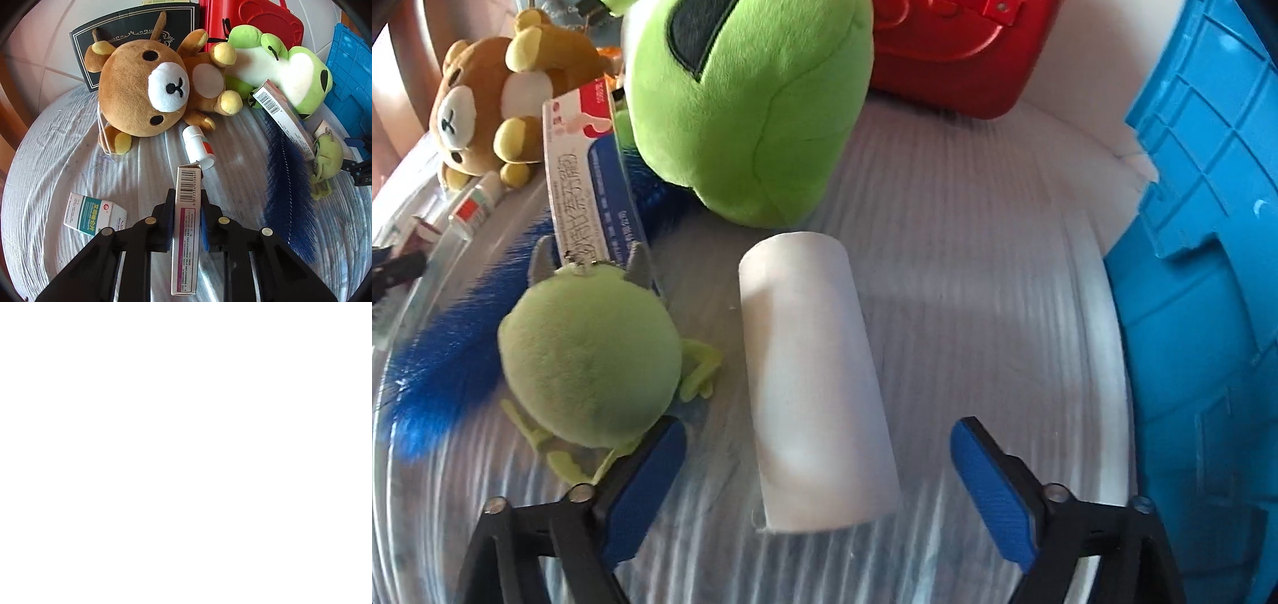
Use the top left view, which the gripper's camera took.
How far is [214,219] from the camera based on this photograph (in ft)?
0.268

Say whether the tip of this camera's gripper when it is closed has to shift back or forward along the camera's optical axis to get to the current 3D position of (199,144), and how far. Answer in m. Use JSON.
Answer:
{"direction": "forward", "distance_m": 0.020}

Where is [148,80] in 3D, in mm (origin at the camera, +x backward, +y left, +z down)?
(-109, 32, -67)

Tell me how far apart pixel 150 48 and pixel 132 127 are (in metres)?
0.087

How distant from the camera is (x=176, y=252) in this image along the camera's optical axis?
8.0 cm

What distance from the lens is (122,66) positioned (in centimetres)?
10.3

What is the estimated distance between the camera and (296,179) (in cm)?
14.0

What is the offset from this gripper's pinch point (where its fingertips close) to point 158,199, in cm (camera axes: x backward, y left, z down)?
(-1.1, 2.8, 0.9)

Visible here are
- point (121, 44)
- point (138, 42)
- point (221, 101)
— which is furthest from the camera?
point (121, 44)

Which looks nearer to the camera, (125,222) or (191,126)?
(125,222)

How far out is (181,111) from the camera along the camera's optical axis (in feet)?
0.489

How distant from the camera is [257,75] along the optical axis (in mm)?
180

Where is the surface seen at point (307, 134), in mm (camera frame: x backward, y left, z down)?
(-154, -182, -33)

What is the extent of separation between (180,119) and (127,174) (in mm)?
107

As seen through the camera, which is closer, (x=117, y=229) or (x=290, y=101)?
(x=117, y=229)

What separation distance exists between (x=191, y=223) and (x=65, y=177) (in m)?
0.191

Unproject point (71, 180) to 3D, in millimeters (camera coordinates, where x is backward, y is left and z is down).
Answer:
(-151, 161, 33)

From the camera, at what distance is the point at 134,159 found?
0.558 ft

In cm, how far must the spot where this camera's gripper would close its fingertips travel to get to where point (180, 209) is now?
3.6

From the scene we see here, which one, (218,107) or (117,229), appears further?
(218,107)

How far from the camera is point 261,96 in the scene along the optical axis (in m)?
0.154

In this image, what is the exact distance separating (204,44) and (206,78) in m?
0.047

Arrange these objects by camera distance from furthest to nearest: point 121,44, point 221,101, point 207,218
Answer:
point 121,44, point 221,101, point 207,218

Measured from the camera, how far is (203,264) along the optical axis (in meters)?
0.105

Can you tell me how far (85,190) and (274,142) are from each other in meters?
0.267

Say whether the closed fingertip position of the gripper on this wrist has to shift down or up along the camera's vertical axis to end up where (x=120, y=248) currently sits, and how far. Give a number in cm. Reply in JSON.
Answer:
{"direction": "down", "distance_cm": 1.7}

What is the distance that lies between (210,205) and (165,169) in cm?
8.1
